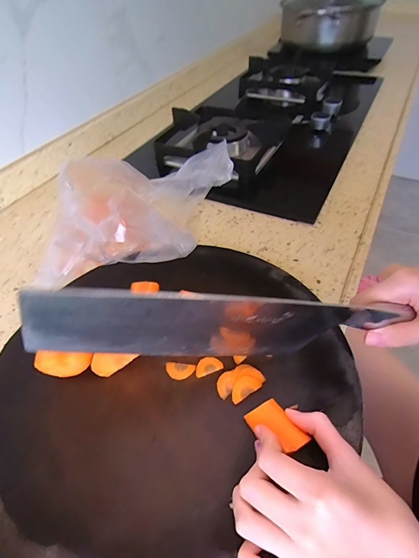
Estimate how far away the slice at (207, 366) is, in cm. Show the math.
Opposite edges: (195, 374), (223, 364)
True size ≈ 2.7 cm
Size in pixels = sqrt((223 - 195)^2 + (374 - 364)^2) = 30 px
Focal length ≈ 320 px
Depth = focal length * true size / size in pixels = 320 * 2.7 / 30 = 28.8 cm
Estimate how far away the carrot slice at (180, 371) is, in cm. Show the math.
Opposite edges: (165, 368), (195, 370)
True size ≈ 2.7 cm
Size in pixels = sqrt((195 - 165)^2 + (370 - 368)^2) = 30 px
Depth = focal length * true size / size in pixels = 320 * 2.7 / 30 = 28.8 cm
